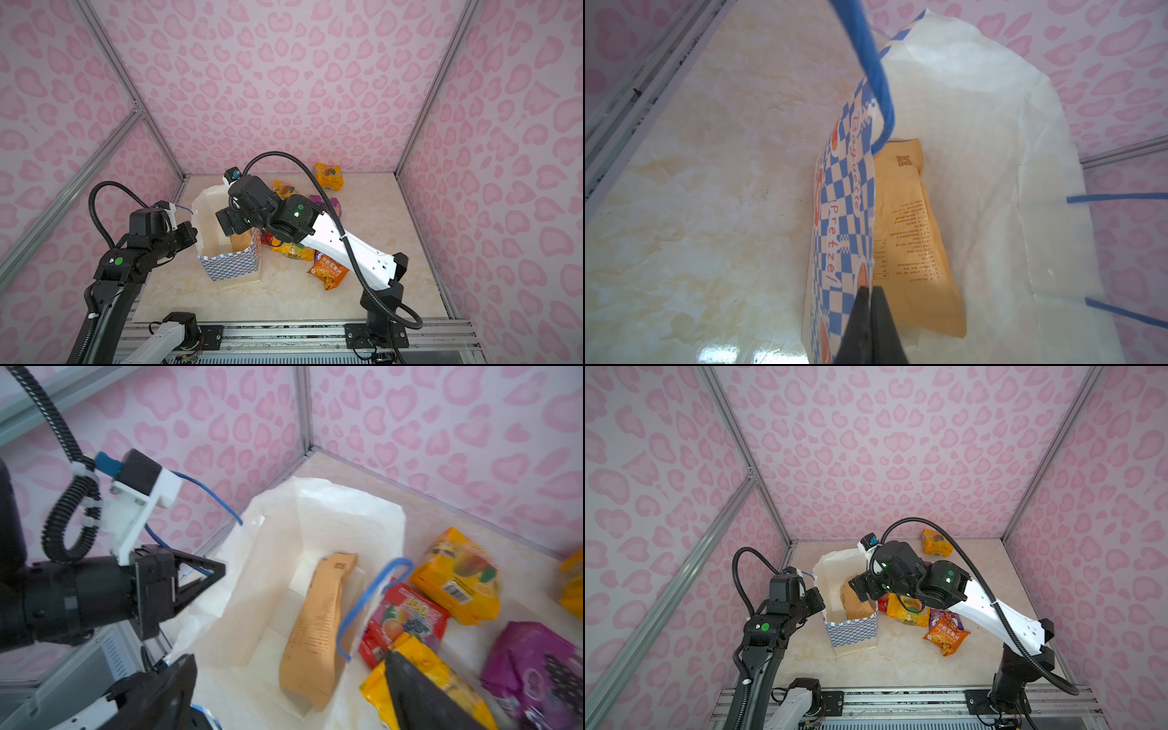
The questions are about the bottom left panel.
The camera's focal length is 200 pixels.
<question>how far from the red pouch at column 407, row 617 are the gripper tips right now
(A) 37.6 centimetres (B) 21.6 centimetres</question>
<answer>A</answer>
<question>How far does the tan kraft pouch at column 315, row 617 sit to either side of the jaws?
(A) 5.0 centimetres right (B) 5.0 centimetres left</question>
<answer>A</answer>
